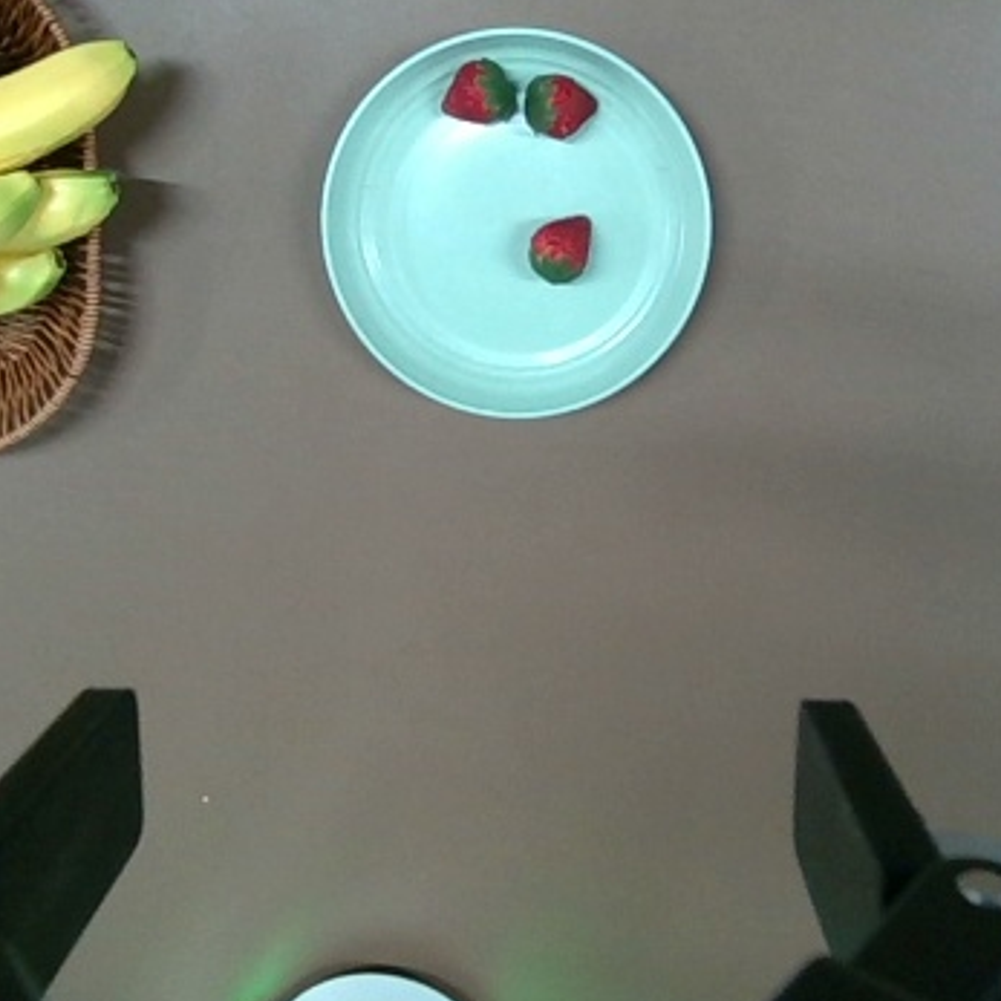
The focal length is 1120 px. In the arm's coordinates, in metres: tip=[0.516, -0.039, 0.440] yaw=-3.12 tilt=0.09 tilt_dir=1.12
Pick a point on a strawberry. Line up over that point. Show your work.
Strawberry: pixel (561, 243)
Spot straight below the gripper: (555, 317)
Offset right in the picture ≈ 0.005 m
Offset up in the picture ≈ 0.042 m
Picture right, in the arm's axes = (cos(yaw), sin(yaw)) = (cos(-3.12), sin(-3.12)) = (-1.000, -0.022)
Picture up, in the arm's axes = (-sin(yaw), cos(yaw)) = (0.022, -1.000)
Move = offset right * picture right + offset up * picture up = 0.005 * (-1.000, -0.022) + 0.042 * (0.022, -1.000) = (-0.004, -0.042) m
Goal = tip + move = (0.516, -0.039) + (-0.004, -0.042) = (0.512, -0.081) m
Length of the move = sqrt((-0.004)^2 + (-0.042)^2) = 0.042 m
Lined up to begin with (within 0.02 m)? 0.042 >= 0.02, so no
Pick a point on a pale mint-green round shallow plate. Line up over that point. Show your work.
Pale mint-green round shallow plate: pixel (437, 200)
Spot straight below the gripper: (555, 317)
Offset right in the picture ≈ -0.062 m
Offset up in the picture ≈ 0.062 m
Picture right, in the arm's axes = (cos(yaw), sin(yaw)) = (cos(-3.12), sin(-3.12)) = (-1.000, -0.022)
Picture up, in the arm's axes = (-sin(yaw), cos(yaw)) = (0.022, -1.000)
Move = offset right * picture right + offset up * picture up = -0.062 * (-1.000, -0.022) + 0.062 * (0.022, -1.000) = (0.063, -0.061) m
Goal = tip + move = (0.516, -0.039) + (0.063, -0.061) = (0.579, -0.100) m
Length of the move = sqrt(0.063^2 + (-0.061)^2) = 0.088 m
Lined up to begin with (within 0.02 m)? 0.088 >= 0.02, so no
